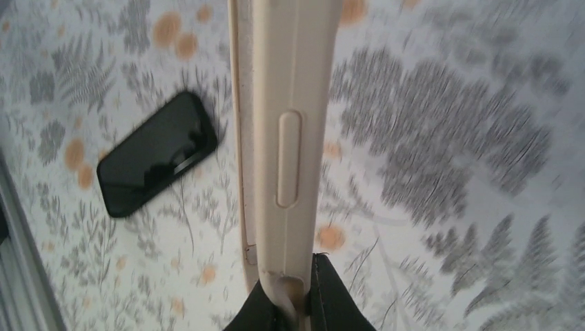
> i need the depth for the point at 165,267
approximately 28.6 cm
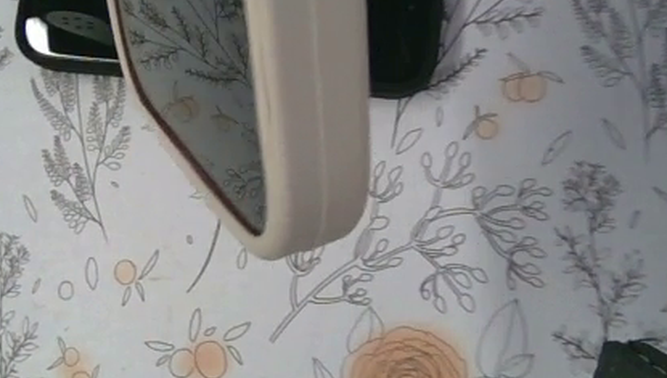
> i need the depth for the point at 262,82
approximately 6.2 cm
